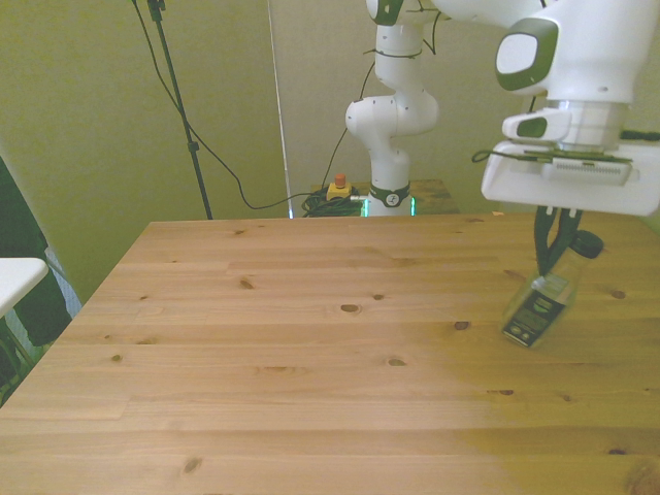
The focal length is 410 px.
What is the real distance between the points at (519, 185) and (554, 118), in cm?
8.6
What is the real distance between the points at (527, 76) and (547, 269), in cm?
24.6
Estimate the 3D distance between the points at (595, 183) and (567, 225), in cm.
6.0
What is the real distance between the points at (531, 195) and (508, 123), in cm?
9.4
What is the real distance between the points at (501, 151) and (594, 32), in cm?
14.4
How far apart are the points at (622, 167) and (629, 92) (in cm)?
8.4
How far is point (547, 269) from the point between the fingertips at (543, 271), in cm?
1.1
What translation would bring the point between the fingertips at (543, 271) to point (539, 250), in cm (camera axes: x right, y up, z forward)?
-1.3, 2.9, -1.4
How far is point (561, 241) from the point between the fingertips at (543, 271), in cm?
5.1
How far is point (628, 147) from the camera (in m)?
0.475
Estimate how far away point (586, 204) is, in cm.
49.6
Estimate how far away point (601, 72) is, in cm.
42.9
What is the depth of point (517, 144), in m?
0.490
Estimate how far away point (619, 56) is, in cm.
41.8
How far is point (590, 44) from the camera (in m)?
0.426
